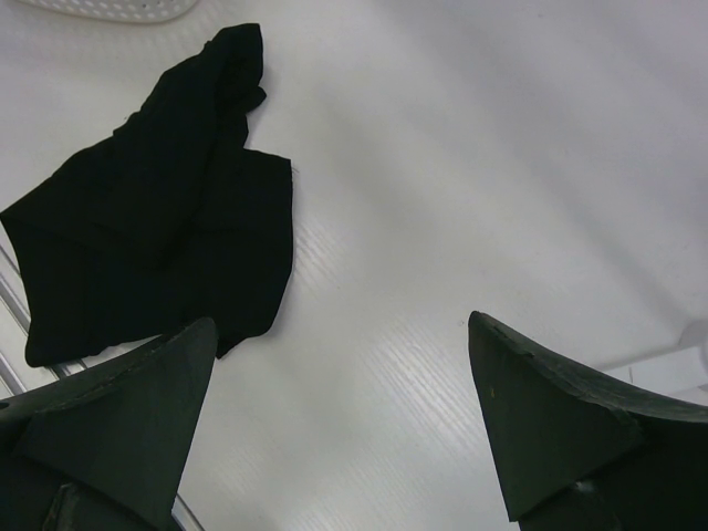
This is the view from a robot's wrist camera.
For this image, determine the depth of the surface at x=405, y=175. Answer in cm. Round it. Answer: 37
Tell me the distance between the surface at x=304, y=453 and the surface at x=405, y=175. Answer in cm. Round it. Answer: 23
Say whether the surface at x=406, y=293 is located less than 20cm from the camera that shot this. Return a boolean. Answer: false
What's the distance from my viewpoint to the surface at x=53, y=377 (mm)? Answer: 316
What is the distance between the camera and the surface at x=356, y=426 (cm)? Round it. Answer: 32
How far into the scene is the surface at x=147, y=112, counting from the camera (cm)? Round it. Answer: 32
